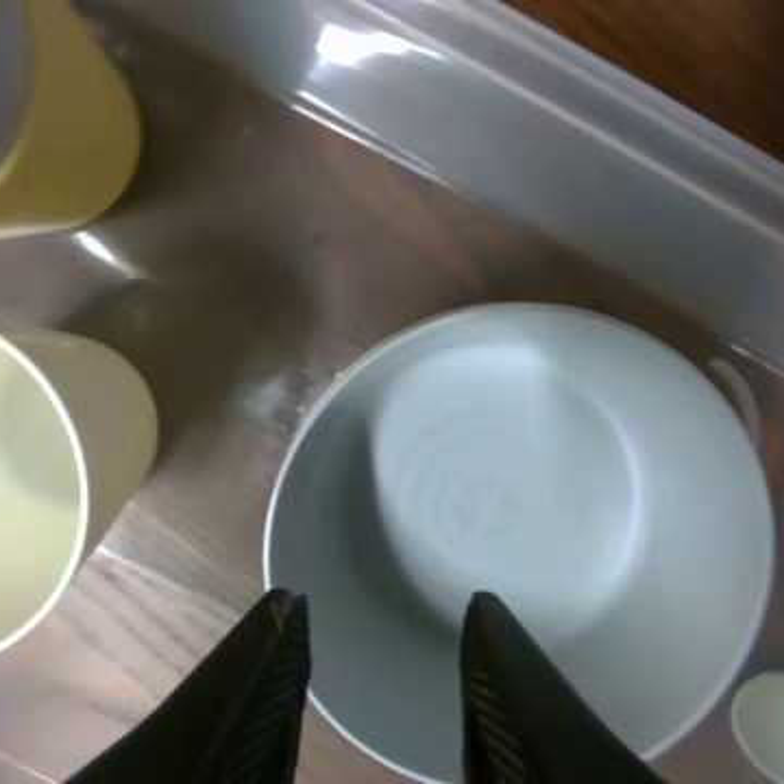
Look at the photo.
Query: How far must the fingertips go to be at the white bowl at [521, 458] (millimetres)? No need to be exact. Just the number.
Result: 143
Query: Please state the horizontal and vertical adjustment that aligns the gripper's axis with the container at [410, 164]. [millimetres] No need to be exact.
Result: right by 9; up by 43
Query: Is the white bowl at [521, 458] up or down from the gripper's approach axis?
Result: down
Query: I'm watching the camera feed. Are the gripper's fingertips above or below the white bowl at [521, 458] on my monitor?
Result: below
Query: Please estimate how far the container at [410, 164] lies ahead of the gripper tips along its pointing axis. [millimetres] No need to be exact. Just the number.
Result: 158
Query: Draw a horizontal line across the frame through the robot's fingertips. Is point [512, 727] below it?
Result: yes
